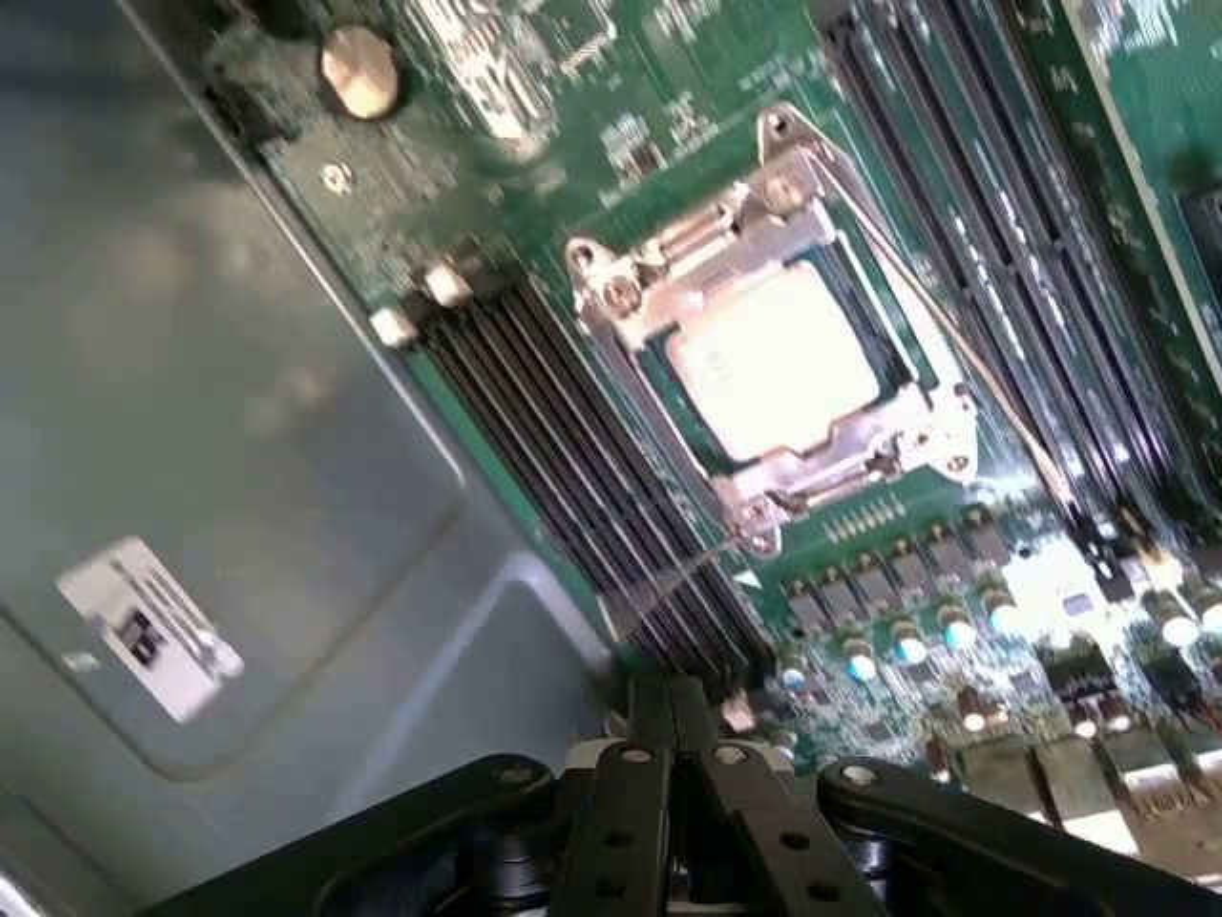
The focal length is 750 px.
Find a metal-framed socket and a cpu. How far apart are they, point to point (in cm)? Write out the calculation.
Metal-framed socket: pixel (764, 325), depth ≈ 18.3 cm
Cpu: pixel (774, 365), depth ≈ 18.7 cm
Offset across the image ≈ 1.0 cm
Depth offset = 18.7 − 18.3 = 0.4 cm
Straight-line distance = √(offset across the image² + depth offset²) = √(1.0² + 0.4²) = 1.1 cm
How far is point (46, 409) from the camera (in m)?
0.129
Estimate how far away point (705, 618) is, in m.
0.228
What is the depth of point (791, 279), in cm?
17.7
